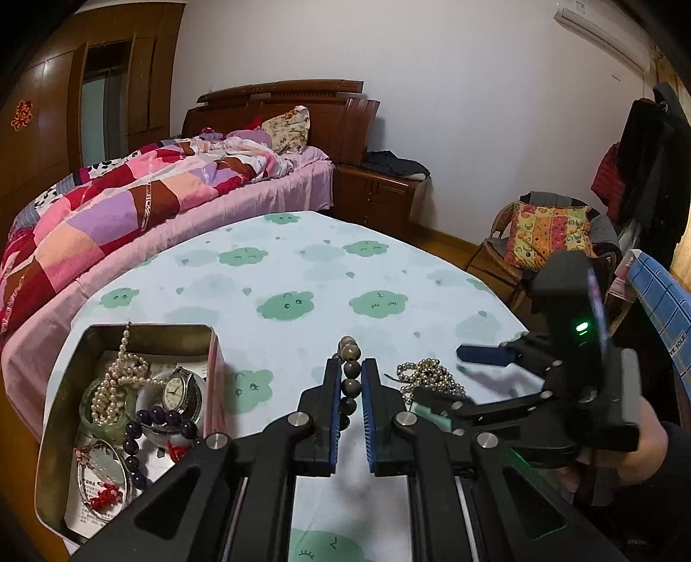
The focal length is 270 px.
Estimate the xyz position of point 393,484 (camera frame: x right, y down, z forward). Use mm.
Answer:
(33, 135, 156)

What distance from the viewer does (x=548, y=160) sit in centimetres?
120.3

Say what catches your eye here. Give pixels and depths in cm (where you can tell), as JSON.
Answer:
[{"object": "brown bead bracelet", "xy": [351, 372]}, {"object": "tablecloth", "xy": [302, 268], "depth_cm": 34.6}]

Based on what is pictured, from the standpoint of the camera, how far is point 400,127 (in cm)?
153.0

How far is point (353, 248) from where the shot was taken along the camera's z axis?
15.65 inches

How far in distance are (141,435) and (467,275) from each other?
441 mm

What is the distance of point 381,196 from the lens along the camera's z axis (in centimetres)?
148.4

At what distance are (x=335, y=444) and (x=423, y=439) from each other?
0.027m

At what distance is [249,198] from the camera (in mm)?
1024

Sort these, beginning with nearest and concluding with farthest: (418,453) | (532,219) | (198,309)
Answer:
(418,453) → (198,309) → (532,219)

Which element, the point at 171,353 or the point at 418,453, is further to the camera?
the point at 171,353

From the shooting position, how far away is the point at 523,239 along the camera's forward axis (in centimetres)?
91.9

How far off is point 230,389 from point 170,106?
378.4 centimetres

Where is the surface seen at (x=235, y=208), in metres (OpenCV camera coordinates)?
(-0.454, -0.360, 0.955)

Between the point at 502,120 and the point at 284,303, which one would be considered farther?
the point at 502,120

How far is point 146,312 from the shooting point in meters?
0.244

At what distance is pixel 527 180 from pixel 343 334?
181.5 cm

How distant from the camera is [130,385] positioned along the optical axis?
0.157 metres
